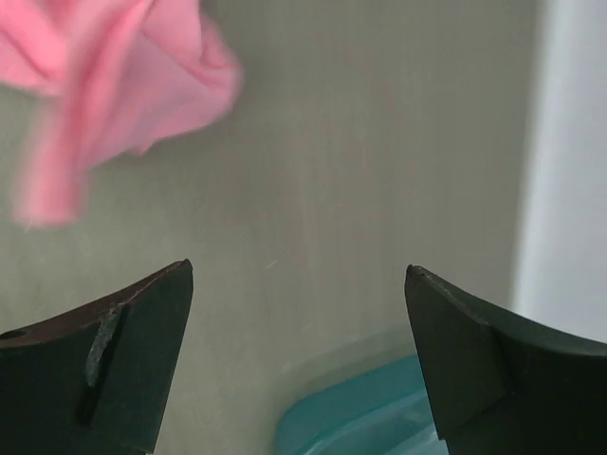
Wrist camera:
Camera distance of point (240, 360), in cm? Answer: ~39.1 cm
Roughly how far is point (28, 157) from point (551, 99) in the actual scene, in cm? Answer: ~61.1 cm
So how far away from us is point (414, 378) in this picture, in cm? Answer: ~47.3 cm
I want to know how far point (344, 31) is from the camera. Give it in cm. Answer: ~34.3 cm
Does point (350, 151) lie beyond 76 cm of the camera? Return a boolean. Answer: false
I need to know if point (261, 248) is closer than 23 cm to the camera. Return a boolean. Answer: false
